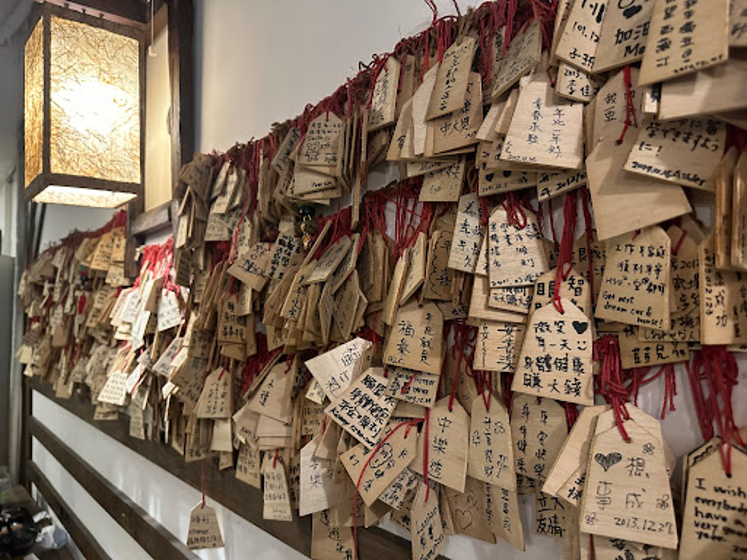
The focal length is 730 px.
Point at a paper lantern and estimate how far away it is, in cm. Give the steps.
Pixel: (82, 111)
Endpoints: (79, 13), (85, 204)
Size in the image = sqrt((85 - 79)^2 + (204 - 13)^2) = 191 px
True size ≈ 28.0 cm
Depth = focal length * true size / size in the image = 730 * 28.0 / 191 = 107.0 cm
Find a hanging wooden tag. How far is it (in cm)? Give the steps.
Pixel: (628, 489)
Endpoints: (613, 426), (641, 541)
Size in the image = sqrt((641 - 613)^2 + (541 - 426)^2) = 118 px
True size ≈ 8.0 cm
Depth = focal length * true size / size in the image = 730 * 8.0 / 118 = 49.5 cm
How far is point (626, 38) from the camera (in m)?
0.51
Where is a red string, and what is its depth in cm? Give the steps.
Pixel: (565, 248)
Endpoints: (558, 309), (572, 191)
Size in the image = sqrt((572 - 558)^2 + (309 - 191)^2) = 119 px
True size ≈ 9.1 cm
Depth = focal length * true size / size in the image = 730 * 9.1 / 119 = 55.8 cm
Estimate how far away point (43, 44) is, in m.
1.01
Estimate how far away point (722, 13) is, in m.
0.44
